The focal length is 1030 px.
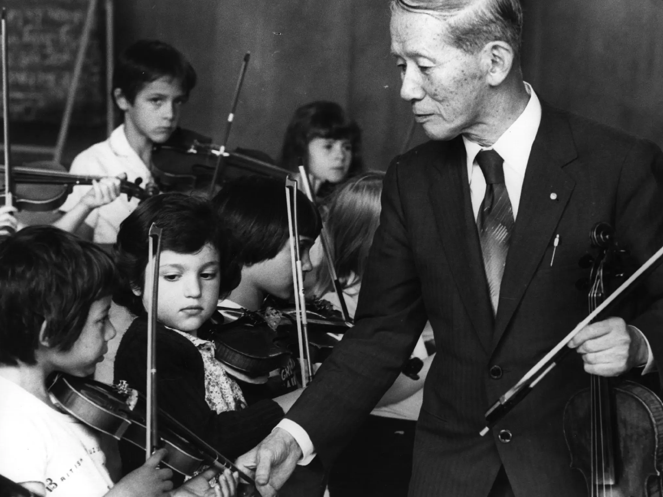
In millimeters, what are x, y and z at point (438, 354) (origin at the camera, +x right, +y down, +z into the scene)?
(226, 224, 2174)

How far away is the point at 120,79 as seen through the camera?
350 centimetres

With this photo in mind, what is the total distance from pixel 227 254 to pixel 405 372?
67 cm

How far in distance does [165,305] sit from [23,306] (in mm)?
448

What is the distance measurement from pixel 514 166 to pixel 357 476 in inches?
64.0

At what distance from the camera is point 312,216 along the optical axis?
3.18 metres

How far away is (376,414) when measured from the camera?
11.7ft

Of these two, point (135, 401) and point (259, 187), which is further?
point (259, 187)

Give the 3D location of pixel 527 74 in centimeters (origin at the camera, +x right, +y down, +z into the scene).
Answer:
(89, -79, 466)

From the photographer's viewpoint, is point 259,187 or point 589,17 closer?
point 259,187

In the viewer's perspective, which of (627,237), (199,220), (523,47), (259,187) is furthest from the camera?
(523,47)

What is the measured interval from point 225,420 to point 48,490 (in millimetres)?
499

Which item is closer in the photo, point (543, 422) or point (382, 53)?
point (543, 422)

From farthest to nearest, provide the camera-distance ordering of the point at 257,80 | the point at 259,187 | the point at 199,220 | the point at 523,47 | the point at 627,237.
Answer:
the point at 523,47, the point at 257,80, the point at 259,187, the point at 199,220, the point at 627,237

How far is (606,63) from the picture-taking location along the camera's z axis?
4.47 meters

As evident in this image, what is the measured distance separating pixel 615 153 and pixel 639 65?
8.24 feet

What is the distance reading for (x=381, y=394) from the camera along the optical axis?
89.0 inches

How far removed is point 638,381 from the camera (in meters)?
2.10

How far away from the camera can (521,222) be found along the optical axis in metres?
2.04

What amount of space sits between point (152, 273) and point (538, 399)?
2.78 ft

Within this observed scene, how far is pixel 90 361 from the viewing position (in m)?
2.17

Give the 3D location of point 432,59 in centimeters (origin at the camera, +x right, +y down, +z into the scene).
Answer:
(20, -38, 206)

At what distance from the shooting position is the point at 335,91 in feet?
13.6
